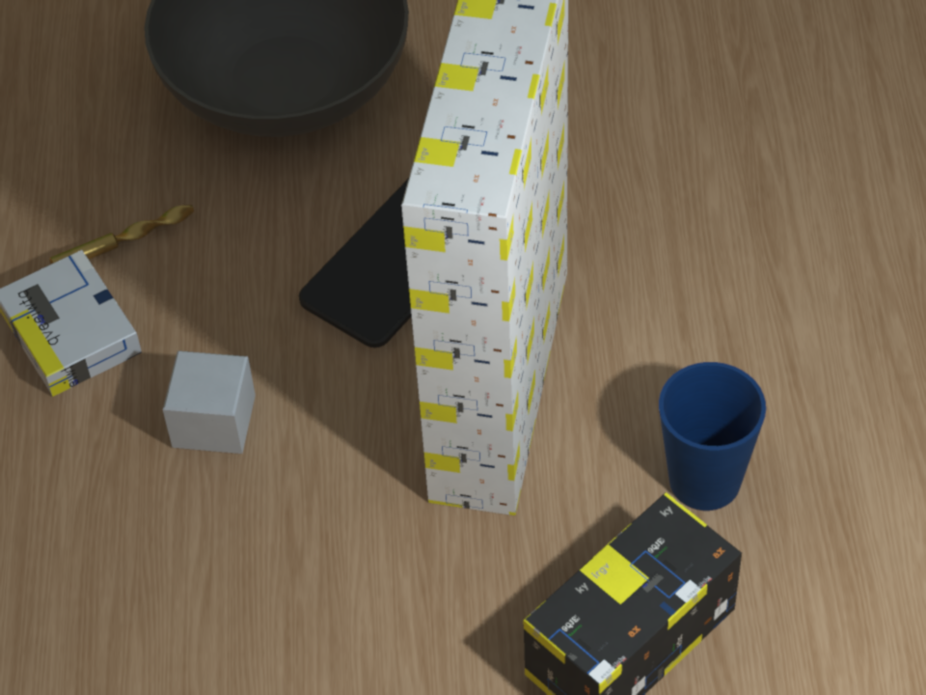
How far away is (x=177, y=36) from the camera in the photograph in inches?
67.81

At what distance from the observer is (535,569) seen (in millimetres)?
1468

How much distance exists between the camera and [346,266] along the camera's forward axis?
5.284 ft

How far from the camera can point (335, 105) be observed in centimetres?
162.9

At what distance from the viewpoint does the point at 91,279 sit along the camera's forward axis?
1.591 meters

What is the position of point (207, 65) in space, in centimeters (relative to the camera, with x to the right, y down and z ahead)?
(-19.7, -21.8, 173.0)

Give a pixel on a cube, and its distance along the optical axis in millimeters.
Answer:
(209,402), 1496 millimeters

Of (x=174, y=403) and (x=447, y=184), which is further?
(x=174, y=403)

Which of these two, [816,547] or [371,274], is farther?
[371,274]

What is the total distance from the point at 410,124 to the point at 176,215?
0.194 m

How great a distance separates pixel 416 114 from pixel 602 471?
0.351 meters

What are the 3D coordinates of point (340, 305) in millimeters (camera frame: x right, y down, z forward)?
(-87, -30, 1590)

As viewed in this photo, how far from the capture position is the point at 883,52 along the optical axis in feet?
5.661

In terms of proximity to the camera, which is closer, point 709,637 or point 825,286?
point 709,637

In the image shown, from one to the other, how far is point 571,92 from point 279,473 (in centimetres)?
40.0

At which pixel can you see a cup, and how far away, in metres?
(709, 420), 1.489 metres

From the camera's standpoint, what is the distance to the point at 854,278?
5.245ft

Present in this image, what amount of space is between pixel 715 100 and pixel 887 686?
50.3cm

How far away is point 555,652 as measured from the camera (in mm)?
1357
